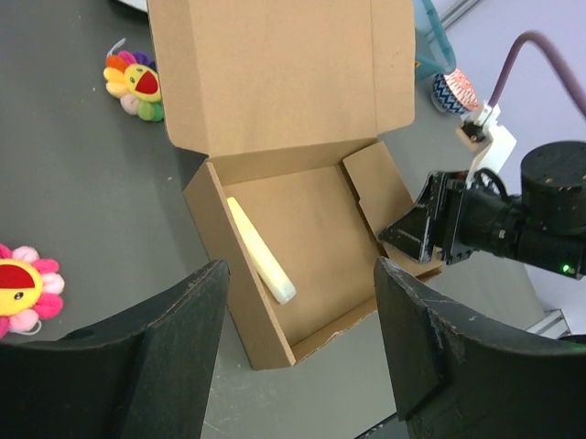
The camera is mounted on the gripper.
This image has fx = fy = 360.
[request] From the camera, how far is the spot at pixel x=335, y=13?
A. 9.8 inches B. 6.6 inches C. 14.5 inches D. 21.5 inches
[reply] C.
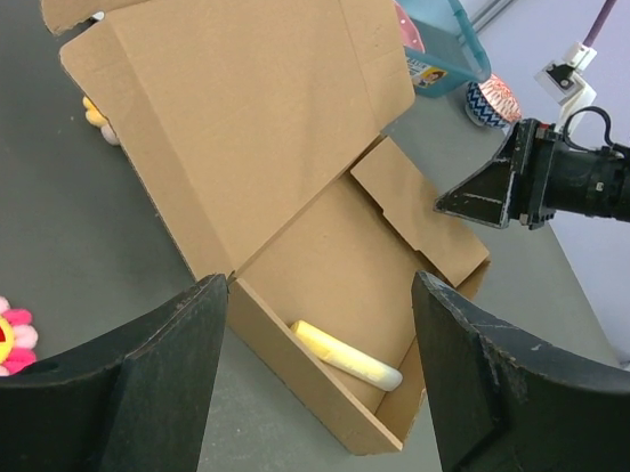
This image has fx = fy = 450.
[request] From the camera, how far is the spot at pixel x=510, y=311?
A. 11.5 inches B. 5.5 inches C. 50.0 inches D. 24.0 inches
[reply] D.
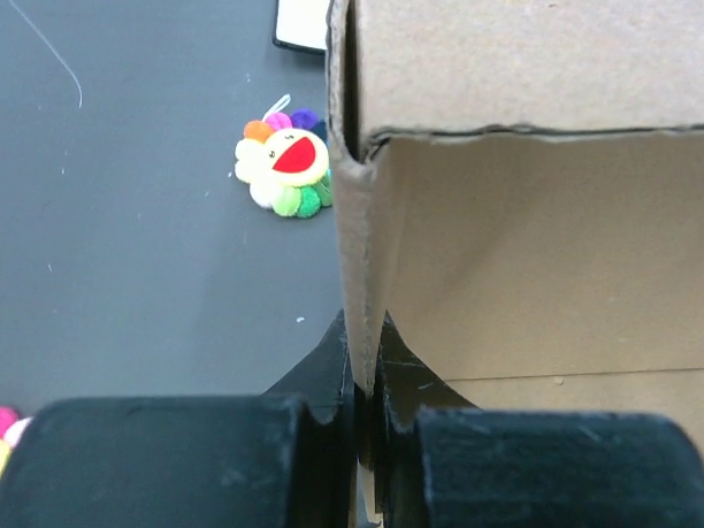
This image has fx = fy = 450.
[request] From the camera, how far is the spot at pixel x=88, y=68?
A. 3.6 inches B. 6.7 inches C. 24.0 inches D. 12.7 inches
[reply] D.
